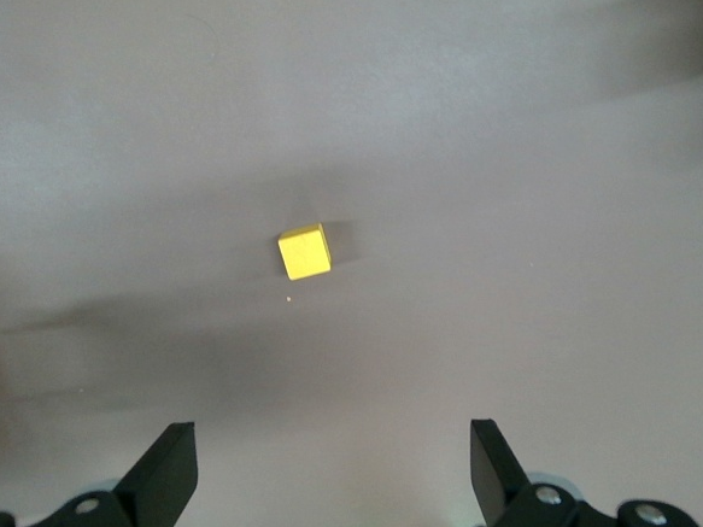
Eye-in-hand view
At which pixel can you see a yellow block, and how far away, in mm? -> (304, 253), 536 mm
